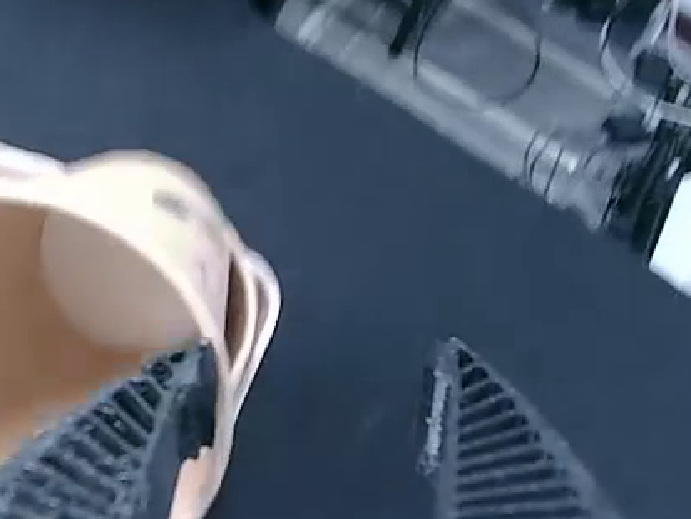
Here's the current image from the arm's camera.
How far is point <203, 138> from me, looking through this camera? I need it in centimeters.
42.6 centimetres
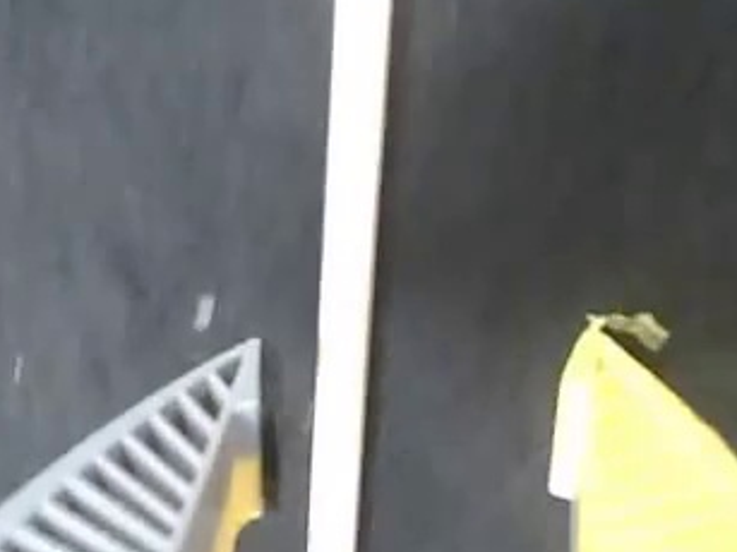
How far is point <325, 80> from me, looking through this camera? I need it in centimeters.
12.2 centimetres
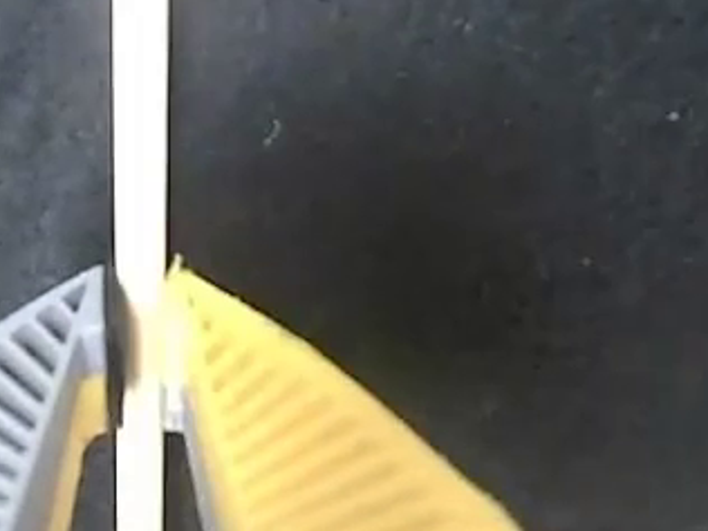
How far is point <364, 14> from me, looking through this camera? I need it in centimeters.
11.1 centimetres
